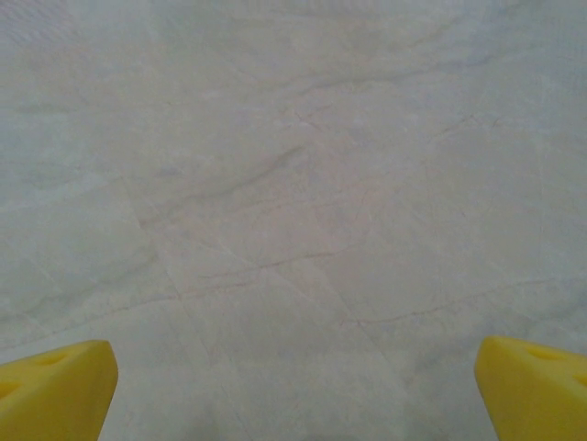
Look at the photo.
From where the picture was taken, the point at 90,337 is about 15 cm away.
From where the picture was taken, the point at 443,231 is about 17 cm away.
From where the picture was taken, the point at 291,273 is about 16 cm away.
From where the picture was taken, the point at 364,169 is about 19 cm away.
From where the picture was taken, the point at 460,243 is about 16 cm away.
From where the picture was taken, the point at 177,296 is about 16 cm away.
